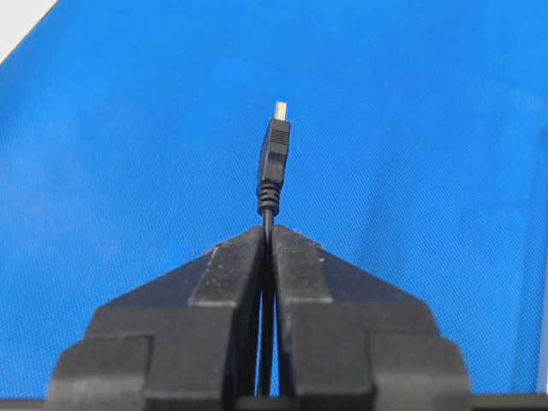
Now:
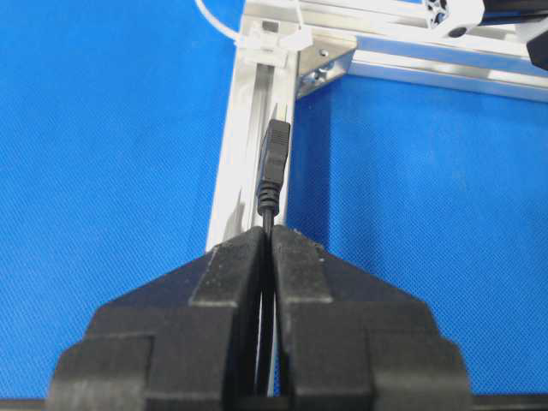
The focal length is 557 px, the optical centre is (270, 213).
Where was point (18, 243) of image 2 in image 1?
hidden
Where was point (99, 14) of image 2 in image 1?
[423, 73]
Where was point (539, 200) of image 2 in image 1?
out of view
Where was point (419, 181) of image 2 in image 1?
out of view
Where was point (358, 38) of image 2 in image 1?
out of view
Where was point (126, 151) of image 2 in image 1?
[457, 218]
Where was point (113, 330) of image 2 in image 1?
on the gripper
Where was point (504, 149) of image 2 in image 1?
out of view
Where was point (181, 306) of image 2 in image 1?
on the gripper
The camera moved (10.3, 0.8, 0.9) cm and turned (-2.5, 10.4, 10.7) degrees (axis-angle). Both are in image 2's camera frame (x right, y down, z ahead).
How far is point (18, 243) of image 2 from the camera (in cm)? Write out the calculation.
Same point in image 1: hidden, so can't triangulate
Depth by eye ≈ 22.8 cm
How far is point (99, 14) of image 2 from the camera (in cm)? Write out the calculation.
Same point in image 1: (423, 73)
Lens distortion: small
Corrected for the turn = (423, 73) rotated by (2.5, -10.4, -10.7) degrees = (290, 35)
Disparity in x = 290 - 99 = 191 px
Pixels from centre = 290 - 270 = 20 px
Depth = (focal length · move right - pixels from centre · move ahead) / disparity = (557 · 10.3 - 20 · 0.9) / 191 = (5737.1 - 18) / 191 = 5719.1 / 191 = 29.9 cm
